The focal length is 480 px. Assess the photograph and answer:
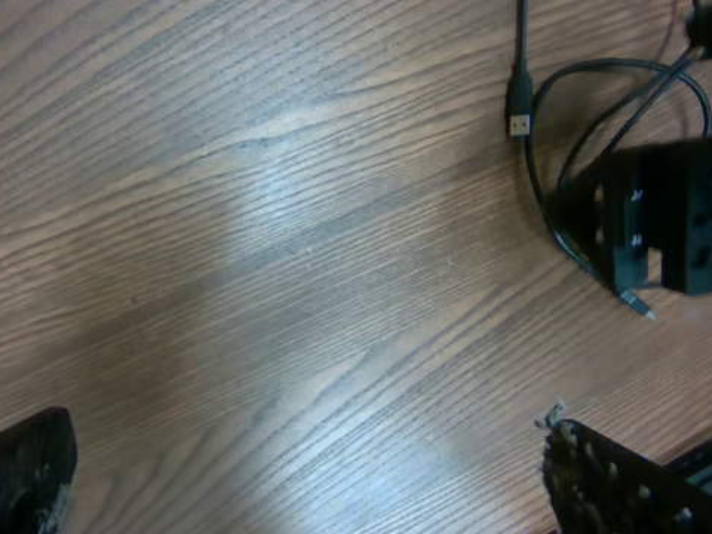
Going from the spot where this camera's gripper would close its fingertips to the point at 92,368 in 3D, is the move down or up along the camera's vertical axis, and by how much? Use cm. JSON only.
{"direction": "down", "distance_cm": 2.9}

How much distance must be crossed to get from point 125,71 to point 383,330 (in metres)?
0.23

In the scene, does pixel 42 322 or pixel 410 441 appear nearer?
pixel 42 322

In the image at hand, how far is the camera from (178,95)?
278 millimetres

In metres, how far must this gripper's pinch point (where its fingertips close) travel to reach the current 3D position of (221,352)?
0.22

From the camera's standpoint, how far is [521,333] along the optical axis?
0.36 metres

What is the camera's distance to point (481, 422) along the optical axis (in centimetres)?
36.1

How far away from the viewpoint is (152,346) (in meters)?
0.29

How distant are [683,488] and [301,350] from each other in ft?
0.86

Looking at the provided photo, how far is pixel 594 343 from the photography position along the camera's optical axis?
1.241 ft

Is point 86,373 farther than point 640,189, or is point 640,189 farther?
point 86,373

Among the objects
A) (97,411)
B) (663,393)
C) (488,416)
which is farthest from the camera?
(663,393)

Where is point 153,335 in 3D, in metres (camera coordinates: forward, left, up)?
(0.290, 0.126, -0.043)

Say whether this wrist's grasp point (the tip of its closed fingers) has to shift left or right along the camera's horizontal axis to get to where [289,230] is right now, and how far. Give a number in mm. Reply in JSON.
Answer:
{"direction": "left", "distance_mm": 34}

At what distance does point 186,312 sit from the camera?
0.965ft

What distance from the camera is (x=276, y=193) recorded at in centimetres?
30.1

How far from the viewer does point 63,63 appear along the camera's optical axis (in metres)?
0.26

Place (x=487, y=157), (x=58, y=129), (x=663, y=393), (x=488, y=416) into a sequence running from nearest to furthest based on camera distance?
1. (x=58, y=129)
2. (x=487, y=157)
3. (x=488, y=416)
4. (x=663, y=393)

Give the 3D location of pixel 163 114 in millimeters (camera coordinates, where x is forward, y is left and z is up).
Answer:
(277, 114, 90)

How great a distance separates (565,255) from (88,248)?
1.059 ft

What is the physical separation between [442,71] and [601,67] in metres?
0.12

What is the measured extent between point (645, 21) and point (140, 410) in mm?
435

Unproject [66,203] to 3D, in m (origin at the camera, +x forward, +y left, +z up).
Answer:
(0.268, 0.170, 0.037)

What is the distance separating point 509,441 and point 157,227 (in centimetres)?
29.3

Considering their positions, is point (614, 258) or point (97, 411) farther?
point (97, 411)

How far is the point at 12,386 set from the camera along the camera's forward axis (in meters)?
0.27

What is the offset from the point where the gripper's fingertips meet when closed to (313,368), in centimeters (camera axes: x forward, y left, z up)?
(22.6, 2.0, -3.4)
